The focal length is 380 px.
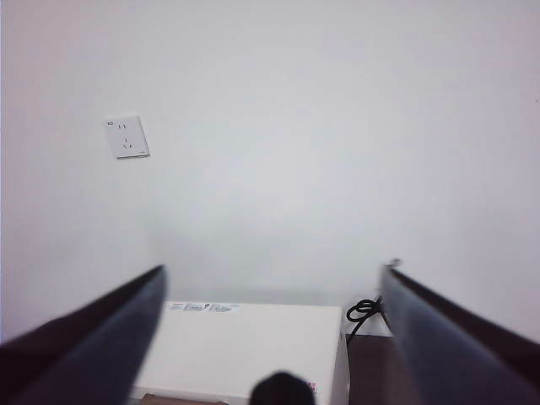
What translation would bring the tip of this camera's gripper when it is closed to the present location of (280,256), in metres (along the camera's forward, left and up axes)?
(0.712, -0.008, -0.096)

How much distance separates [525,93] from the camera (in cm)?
62.8

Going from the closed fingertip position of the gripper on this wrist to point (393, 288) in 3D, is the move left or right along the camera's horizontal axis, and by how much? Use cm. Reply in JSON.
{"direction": "right", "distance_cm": 3.7}

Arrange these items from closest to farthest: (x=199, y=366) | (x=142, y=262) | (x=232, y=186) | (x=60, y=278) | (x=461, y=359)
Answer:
(x=461, y=359) → (x=199, y=366) → (x=232, y=186) → (x=142, y=262) → (x=60, y=278)

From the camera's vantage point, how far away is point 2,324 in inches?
44.64

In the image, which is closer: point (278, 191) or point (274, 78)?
point (274, 78)

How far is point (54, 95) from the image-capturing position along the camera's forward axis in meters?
0.802

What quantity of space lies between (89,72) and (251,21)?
0.349m

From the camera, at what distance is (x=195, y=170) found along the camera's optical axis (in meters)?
0.805

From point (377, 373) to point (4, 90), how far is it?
98.9cm

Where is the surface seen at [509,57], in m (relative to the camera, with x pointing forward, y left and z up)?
(0.613, -0.373, 0.231)

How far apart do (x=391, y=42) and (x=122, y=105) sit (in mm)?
529

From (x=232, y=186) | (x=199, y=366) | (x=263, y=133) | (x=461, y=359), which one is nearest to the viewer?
(x=461, y=359)

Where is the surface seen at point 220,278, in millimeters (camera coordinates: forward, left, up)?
(904, 133, -185)

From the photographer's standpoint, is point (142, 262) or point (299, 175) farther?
point (142, 262)

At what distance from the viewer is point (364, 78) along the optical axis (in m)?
0.668

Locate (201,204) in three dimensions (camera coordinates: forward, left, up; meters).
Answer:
(0.835, 0.166, -0.007)

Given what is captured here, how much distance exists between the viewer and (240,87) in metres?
0.717

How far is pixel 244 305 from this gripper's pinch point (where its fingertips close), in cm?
60.3

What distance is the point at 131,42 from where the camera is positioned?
725 millimetres

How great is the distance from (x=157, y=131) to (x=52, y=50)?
0.257 meters

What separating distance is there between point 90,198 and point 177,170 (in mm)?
241

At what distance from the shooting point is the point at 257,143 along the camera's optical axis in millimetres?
754

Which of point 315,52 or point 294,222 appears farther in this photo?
point 294,222

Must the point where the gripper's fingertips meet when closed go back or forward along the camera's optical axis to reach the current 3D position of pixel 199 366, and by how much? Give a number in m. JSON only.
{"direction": "forward", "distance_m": 0.447}

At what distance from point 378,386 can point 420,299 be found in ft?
2.438

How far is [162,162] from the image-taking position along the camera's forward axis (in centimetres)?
81.3
